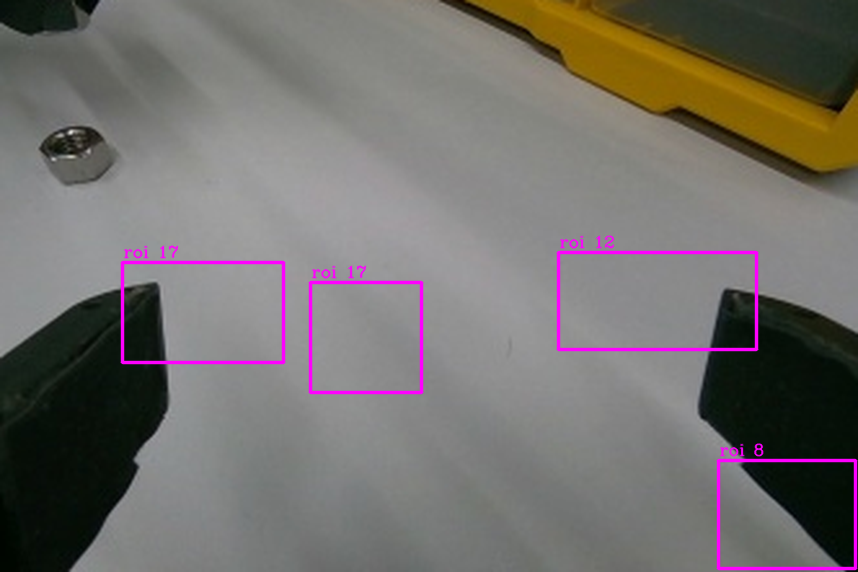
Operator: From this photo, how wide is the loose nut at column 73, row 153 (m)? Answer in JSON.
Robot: {"result_m": 0.023}
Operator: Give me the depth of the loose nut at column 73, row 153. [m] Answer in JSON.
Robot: {"result_m": 0.207}
